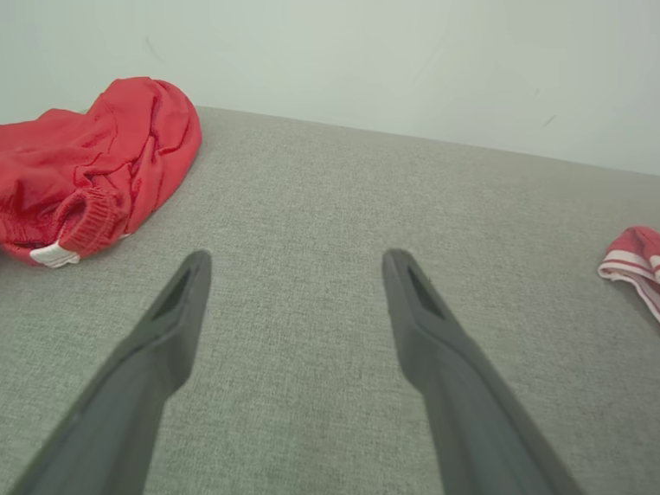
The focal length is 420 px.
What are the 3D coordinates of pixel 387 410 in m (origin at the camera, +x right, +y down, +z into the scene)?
(0.026, 0.074, 0.195)

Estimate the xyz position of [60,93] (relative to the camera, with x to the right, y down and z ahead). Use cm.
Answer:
(-42.9, -24.7, 63.3)

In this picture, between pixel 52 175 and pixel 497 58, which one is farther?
pixel 497 58

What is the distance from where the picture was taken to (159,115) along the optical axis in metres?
0.348

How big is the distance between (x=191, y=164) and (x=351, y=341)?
21.1cm

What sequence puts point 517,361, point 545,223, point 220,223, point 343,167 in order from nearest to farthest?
point 517,361 → point 220,223 → point 545,223 → point 343,167

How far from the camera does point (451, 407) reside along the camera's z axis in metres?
0.076

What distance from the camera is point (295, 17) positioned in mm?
566

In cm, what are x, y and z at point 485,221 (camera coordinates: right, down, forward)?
(11.2, -1.9, 31.9)

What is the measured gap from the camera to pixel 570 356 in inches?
9.06

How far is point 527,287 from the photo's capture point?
265mm

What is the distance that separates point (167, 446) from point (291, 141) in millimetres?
301

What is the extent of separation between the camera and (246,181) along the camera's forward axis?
32.7 centimetres

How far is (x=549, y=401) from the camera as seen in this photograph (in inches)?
8.23

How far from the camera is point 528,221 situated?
12.91 inches

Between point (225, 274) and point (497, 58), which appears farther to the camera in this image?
point (497, 58)

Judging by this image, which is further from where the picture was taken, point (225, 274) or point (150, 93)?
point (150, 93)

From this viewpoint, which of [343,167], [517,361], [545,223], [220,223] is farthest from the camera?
[343,167]

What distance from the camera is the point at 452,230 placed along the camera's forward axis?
302 millimetres

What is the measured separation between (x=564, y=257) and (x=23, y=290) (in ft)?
1.091

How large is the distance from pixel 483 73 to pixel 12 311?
0.603 metres

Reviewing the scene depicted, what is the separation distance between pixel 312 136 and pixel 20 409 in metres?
0.333

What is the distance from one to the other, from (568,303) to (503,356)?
0.220ft
